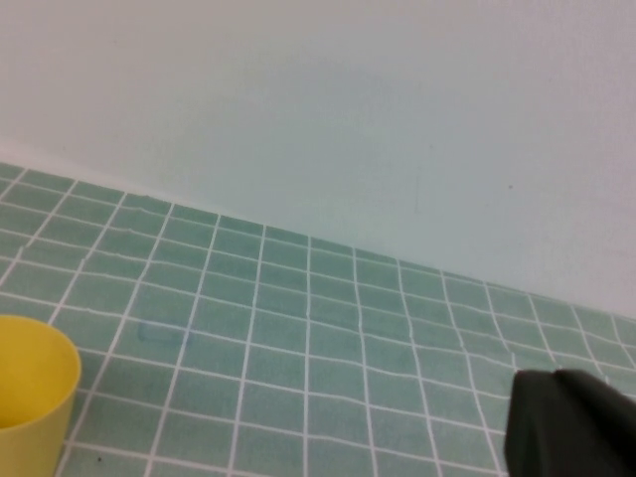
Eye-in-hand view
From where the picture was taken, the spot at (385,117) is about 57.2 cm away.
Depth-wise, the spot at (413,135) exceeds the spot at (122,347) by 14.1 cm.
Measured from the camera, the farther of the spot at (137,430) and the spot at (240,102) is the spot at (240,102).
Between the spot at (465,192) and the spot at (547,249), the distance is 11.5 cm.
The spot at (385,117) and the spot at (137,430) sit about 35.4 cm from each other.
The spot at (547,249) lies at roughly 64.0 cm from the camera.
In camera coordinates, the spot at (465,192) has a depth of 60.9 cm.
